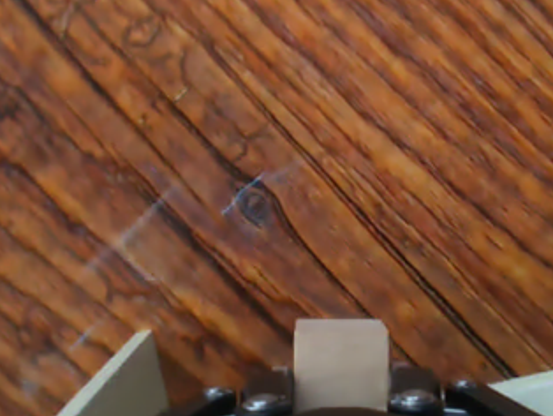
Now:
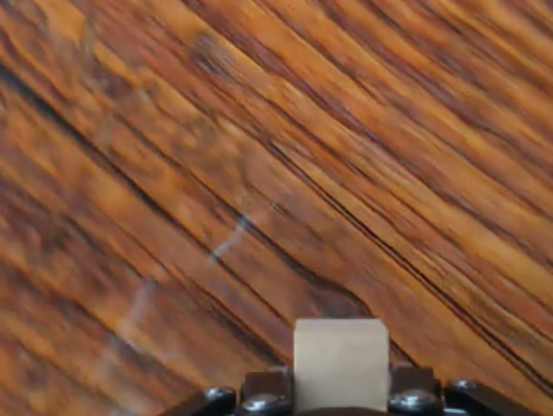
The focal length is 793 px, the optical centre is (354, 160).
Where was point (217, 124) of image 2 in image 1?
[165, 24]
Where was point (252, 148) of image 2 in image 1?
[194, 50]
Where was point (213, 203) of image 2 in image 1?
[154, 94]
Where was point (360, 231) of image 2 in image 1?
[283, 135]
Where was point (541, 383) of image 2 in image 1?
[430, 291]
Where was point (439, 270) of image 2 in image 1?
[350, 179]
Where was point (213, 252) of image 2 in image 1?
[148, 138]
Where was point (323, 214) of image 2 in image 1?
[251, 115]
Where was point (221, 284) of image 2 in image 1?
[151, 167]
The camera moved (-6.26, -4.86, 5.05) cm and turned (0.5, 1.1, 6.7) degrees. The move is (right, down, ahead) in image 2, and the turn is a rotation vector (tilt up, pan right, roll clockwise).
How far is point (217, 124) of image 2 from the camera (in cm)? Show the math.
Same point in image 1: (165, 24)
Lens distortion: small
Without the rotation = (165, 24) rotated by (-0.5, -1.1, -6.7) degrees = (135, 54)
Parallax in x = 135 - 217 = -82 px
Pixels from centre = 135 - 354 = -219 px
Depth = (focal length · move right - pixels from centre · move ahead) / parallax = (793 · (-6.26) - (-219) · 5.05) / (-82) = (-4964.18 - (-1105.95)) / (-82) = -3858.23 / (-82) = 47.1 cm
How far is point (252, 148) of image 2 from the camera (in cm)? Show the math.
Same point in image 1: (194, 50)
Lens distortion: small
Without the rotation = (194, 50) rotated by (-0.5, -1.1, -6.7) degrees = (167, 77)
Parallax in x = 167 - 252 = -85 px
Pixels from centre = 167 - 354 = -187 px
Depth = (focal length · move right - pixels from centre · move ahead) / parallax = (793 · (-6.26) - (-187) · 5.05) / (-85) = (-4964.18 - (-944.35)) / (-85) = -4019.83 / (-85) = 47.3 cm
